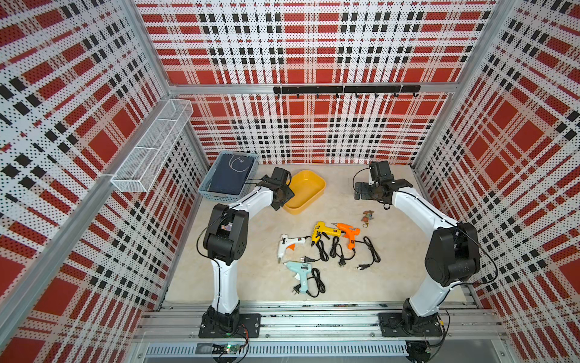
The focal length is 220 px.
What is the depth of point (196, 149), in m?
1.133
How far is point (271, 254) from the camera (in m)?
0.913
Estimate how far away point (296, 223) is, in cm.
100.5
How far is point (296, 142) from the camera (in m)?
1.182
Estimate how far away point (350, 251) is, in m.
0.918
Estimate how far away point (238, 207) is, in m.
0.580
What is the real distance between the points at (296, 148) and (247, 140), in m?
0.264
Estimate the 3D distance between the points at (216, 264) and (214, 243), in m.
0.063
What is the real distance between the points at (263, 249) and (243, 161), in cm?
47.0
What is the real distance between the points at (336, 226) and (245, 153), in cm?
63.6
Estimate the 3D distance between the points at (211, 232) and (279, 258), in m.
0.404
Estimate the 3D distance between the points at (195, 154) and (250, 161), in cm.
29.1
